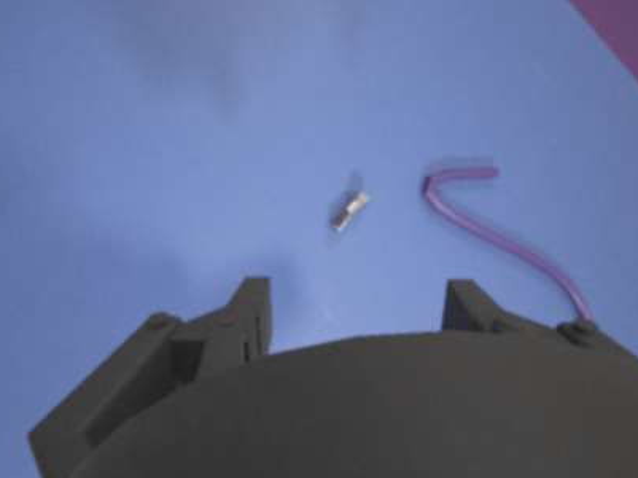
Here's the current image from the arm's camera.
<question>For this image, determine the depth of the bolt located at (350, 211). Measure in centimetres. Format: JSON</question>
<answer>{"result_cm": 19.2}</answer>
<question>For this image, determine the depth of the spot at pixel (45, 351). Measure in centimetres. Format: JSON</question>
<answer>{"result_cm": 14.2}</answer>
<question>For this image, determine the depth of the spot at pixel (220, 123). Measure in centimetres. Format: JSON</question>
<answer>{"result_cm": 18.1}</answer>
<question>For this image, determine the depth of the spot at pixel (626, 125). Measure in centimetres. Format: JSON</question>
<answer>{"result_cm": 31.1}</answer>
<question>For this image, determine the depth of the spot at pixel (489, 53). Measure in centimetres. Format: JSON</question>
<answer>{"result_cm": 26.3}</answer>
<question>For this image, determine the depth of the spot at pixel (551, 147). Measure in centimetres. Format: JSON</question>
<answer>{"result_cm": 27.1}</answer>
